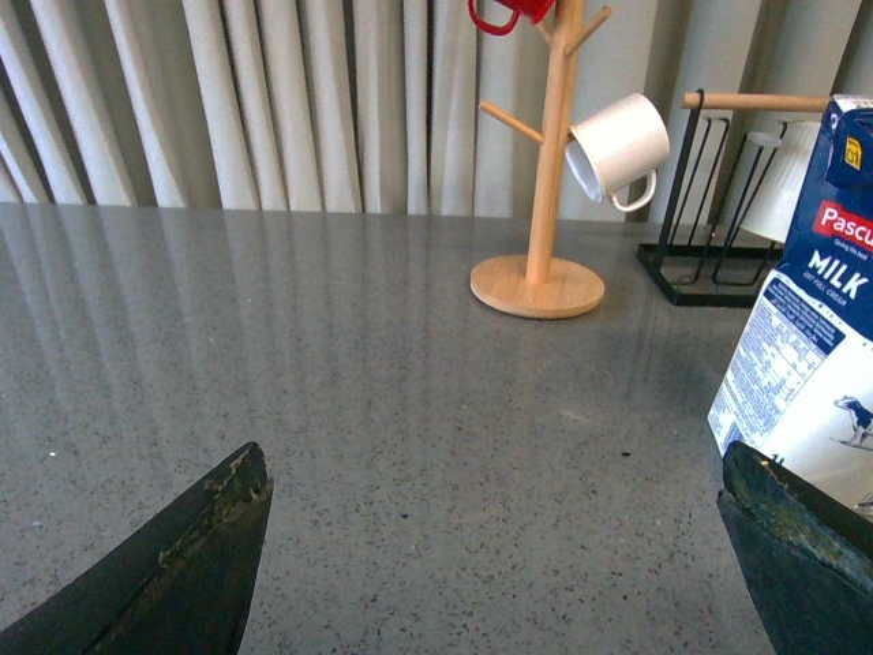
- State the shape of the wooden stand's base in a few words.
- A flat, round disc
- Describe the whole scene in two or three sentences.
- A speckled grey tabletop stands in front of pale, pleated curtains. A wooden stand with mugs hanging from it, a black wire rack and a blue and white carton are toward the right, while the left side of the table is empty. Two dark gripper fingers reach in from the bottom corners.
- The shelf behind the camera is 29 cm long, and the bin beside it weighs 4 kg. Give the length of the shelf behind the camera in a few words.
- 29 cm
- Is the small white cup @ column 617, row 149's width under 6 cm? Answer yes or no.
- no
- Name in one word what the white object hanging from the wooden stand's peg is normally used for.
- Drinking
